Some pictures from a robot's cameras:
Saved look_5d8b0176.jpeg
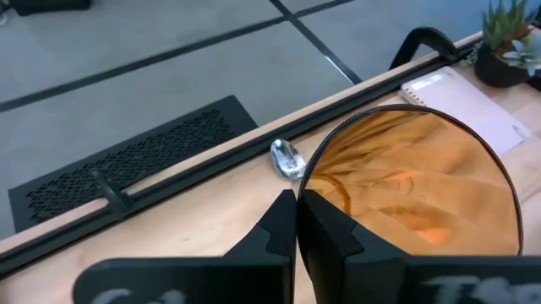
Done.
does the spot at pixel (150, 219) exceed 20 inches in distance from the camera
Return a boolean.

false

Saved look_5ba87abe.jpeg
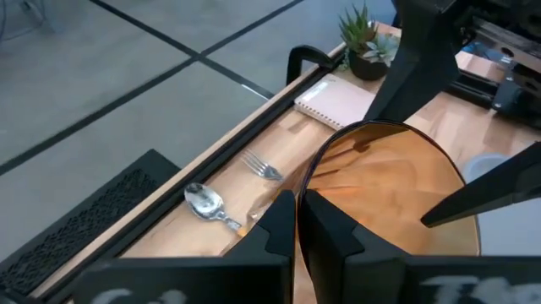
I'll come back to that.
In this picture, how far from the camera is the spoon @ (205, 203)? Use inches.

15.2 inches

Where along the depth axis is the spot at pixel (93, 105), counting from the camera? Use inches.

74.7 inches

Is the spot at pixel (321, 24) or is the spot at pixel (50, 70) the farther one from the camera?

the spot at pixel (321, 24)

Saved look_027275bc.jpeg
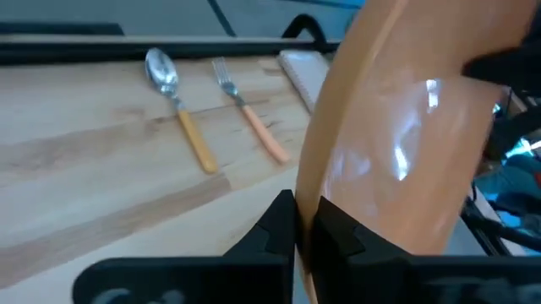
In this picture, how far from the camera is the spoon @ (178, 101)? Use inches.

15.4 inches

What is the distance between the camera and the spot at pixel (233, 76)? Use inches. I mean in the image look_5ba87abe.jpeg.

84.5 inches

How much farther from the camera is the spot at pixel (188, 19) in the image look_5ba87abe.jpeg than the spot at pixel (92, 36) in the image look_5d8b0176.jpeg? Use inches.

31.7 inches

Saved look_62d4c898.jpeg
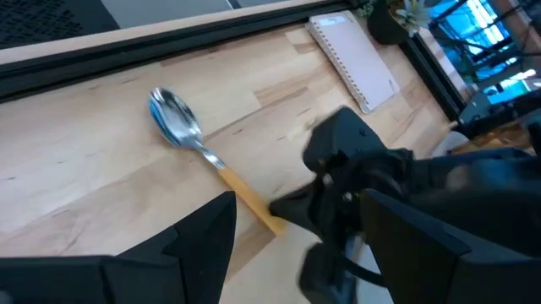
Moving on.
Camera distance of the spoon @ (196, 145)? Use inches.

11.1 inches

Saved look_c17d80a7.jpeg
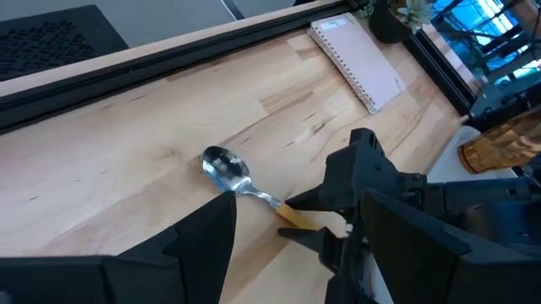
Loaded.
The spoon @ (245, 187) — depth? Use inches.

11.6 inches

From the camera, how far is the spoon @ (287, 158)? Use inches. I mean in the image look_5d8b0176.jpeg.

15.1 inches

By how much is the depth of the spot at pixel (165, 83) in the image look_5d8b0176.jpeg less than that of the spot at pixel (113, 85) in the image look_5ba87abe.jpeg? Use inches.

11.8 inches

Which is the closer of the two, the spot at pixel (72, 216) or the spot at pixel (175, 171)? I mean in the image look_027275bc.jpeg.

the spot at pixel (72, 216)

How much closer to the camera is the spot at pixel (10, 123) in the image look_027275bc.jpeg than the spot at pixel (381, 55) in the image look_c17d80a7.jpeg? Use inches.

9.1 inches

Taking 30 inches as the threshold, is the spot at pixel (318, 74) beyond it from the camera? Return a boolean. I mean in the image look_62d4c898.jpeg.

false

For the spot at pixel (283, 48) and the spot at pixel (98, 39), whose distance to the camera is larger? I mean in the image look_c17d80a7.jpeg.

the spot at pixel (98, 39)

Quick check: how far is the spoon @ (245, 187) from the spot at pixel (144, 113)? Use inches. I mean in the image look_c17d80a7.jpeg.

5.1 inches

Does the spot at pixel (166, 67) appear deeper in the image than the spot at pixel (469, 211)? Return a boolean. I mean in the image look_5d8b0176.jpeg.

true

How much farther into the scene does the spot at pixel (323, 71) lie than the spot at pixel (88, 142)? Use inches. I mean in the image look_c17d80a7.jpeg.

7.4 inches

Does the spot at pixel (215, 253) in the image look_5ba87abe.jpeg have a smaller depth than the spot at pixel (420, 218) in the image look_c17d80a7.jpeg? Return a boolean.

false

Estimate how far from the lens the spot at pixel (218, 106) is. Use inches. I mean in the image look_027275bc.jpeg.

16.9 inches

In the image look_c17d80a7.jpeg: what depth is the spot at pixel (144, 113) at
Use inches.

11.1 inches

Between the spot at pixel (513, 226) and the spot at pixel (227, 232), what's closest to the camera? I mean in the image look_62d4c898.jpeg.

the spot at pixel (227, 232)

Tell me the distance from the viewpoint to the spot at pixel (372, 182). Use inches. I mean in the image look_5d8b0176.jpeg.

5.8 inches

